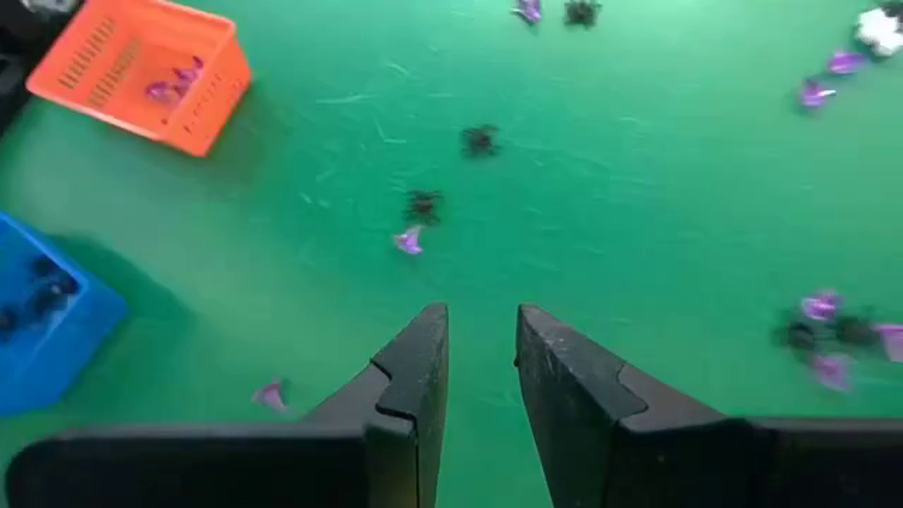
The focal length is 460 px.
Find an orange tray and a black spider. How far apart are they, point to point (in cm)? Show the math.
Orange tray: at (130, 40), depth ≈ 42.4 cm
Black spider: at (477, 136), depth ≈ 36.3 cm
Offset in the image plane ≈ 33.7 cm
Depth offset = 42.4 − 36.3 = 6.1 cm
Straight-line distance = √(offset in the image plane² + depth offset²) = √(33.7² + 6.1²) = 34.2 cm
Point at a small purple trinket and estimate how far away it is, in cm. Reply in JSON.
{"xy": [848, 61], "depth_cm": 33.2}
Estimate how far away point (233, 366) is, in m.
0.336
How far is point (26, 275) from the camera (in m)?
0.384
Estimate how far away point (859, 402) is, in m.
0.268
